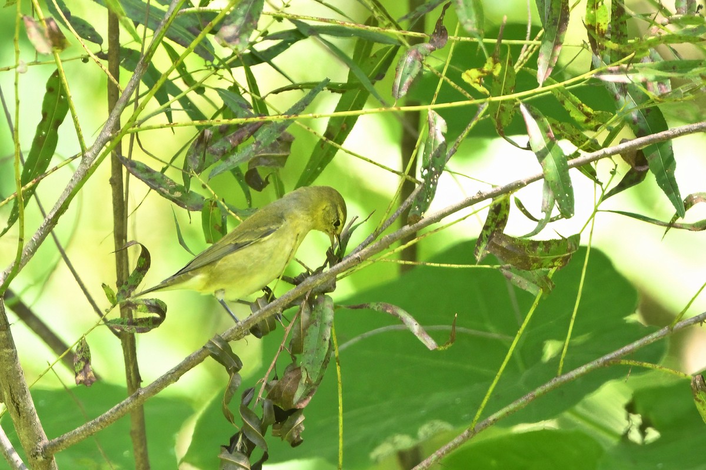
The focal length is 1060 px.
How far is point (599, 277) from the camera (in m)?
0.640
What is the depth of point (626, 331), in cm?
61.4
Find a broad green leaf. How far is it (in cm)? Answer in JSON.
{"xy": [347, 103], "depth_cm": 54.6}
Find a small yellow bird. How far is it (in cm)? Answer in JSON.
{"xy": [260, 245], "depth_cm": 60.8}
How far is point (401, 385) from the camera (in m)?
0.645
